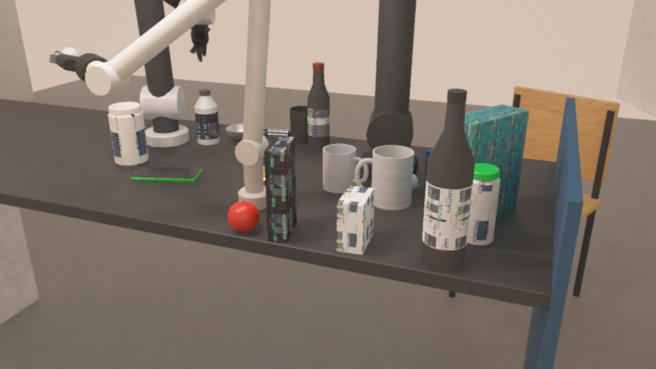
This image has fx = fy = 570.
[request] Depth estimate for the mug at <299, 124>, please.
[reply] 158.4 centimetres
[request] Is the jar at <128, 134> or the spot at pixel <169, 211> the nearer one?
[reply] The spot at pixel <169, 211>
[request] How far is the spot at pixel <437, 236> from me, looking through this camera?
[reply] 95.2 centimetres
